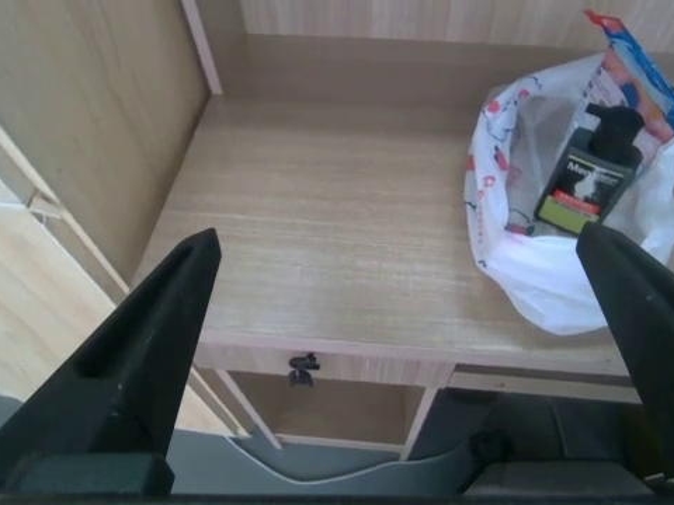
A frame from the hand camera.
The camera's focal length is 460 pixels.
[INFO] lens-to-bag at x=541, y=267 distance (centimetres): 36.3
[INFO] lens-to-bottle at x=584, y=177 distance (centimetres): 41.3
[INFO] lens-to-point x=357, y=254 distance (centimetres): 46.1
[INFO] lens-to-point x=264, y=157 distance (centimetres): 54.3
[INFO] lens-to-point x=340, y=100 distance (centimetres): 60.0
